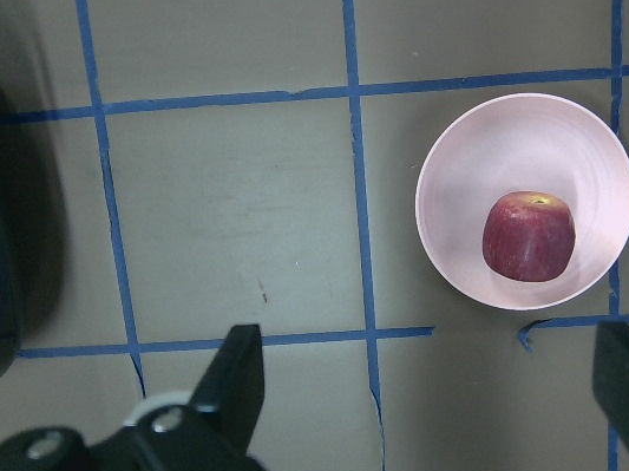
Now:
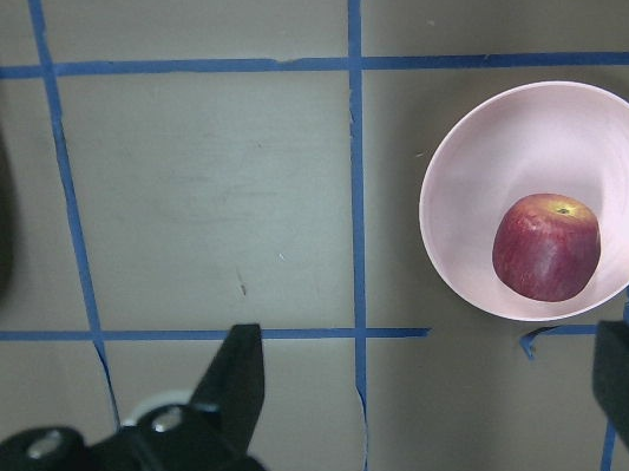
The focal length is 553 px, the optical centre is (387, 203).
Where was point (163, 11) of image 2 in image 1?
[194, 57]
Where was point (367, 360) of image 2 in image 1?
[378, 360]
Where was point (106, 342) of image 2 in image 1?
[142, 355]
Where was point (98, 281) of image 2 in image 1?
[135, 296]
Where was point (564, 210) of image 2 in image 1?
[540, 201]
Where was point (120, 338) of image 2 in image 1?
[155, 349]
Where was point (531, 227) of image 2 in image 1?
[511, 215]
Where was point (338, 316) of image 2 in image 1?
[350, 319]
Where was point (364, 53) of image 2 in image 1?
[360, 82]
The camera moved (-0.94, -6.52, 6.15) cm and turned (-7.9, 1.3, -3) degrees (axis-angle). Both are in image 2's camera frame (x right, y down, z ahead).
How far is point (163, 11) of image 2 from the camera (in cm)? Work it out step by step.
Match in image 1: (194, 57)
Lens distortion: small
With the camera's turn undone = (194, 57) rotated by (7.9, -1.3, 3) degrees = (180, -41)
Disparity in y = -41 - 11 = -52 px
Pixels from centre = -41 - 203 = -244 px
Depth = (focal length · move down - pixels from centre · move ahead) / disparity = (553 · (-6.52) - (-244) · 6.15) / (-52) = (-3605.56 - (-1500.6)) / (-52) = -2104.96 / (-52) = 40.5 cm
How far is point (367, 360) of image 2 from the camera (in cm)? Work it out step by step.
Match in image 1: (378, 360)
Lens distortion: small
With the camera's turn undone = (378, 360) rotated by (7.9, -1.3, 3) degrees = (360, 279)
Disparity in y = 279 - 360 = -81 px
Pixels from centre = 279 - 203 = 76 px
Depth = (focal length · move down - pixels from centre · move ahead) / disparity = (553 · (-6.52) - 76 · 6.15) / (-81) = (-3605.56 - 467.4) / (-81) = -4072.96 / (-81) = 50.3 cm
